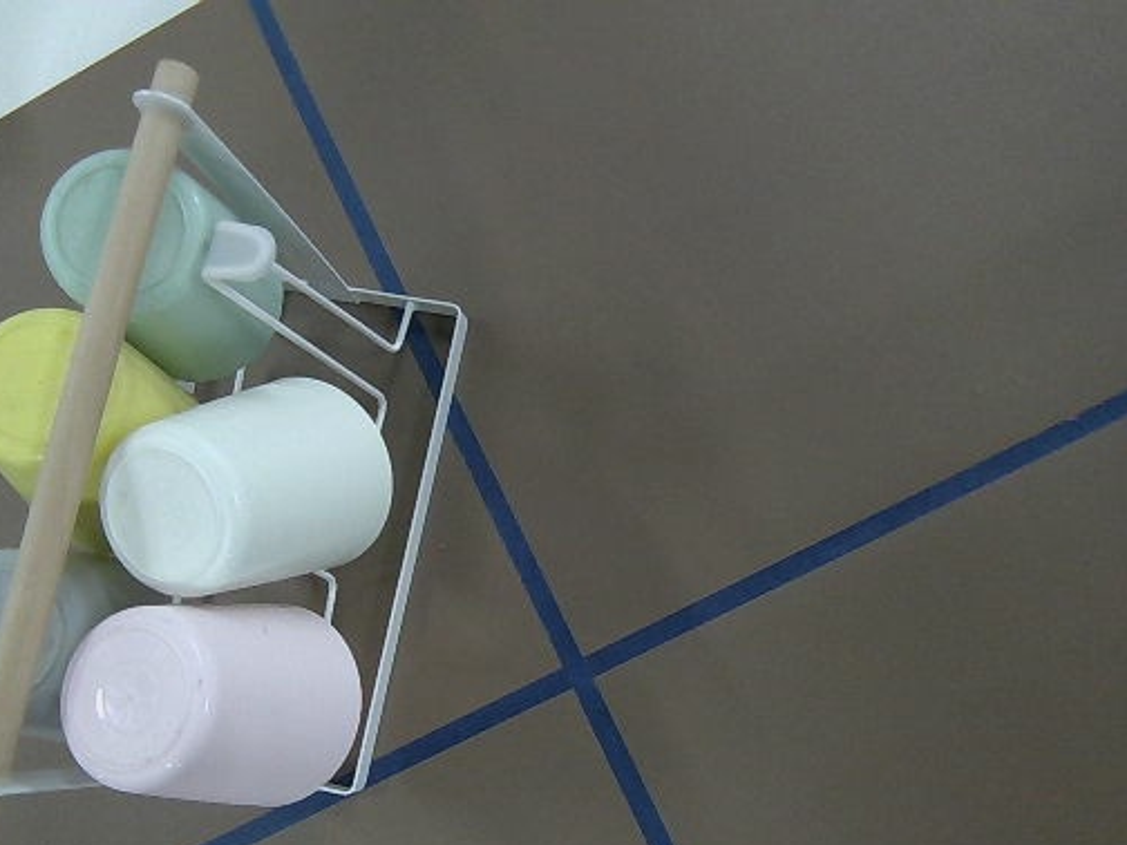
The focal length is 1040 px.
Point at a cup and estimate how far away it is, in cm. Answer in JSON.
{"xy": [260, 486], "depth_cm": 33.4}
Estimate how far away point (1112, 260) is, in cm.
44.2
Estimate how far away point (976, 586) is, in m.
0.433
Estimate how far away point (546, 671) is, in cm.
46.0
